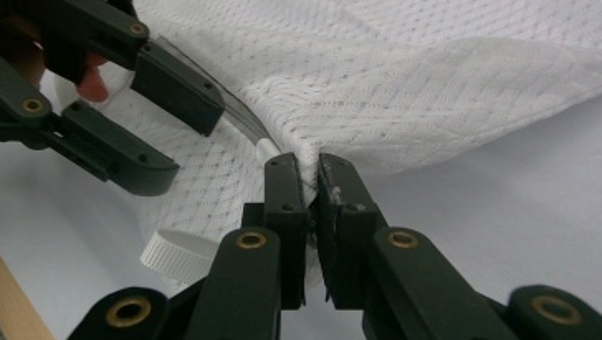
So which is further, the spot at pixel <217, 73> or the spot at pixel <108, 9>?
the spot at pixel <217, 73>

So which is further, the spot at pixel <361, 221> or the spot at pixel <559, 286>?
the spot at pixel <559, 286>

So which is further, the spot at pixel <434, 179> or the spot at pixel <86, 165>?
the spot at pixel <434, 179>

how far away is the spot at pixel <496, 122> from the camera in this shot
Round it.
about 15 cm

